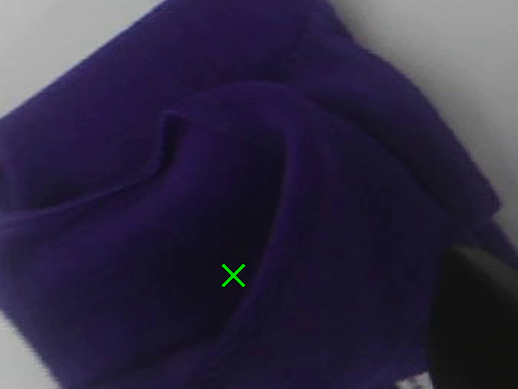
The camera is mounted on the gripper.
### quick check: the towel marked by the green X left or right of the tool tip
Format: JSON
{"value": "right"}

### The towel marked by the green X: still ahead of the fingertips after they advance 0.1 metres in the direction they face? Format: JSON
{"value": false}

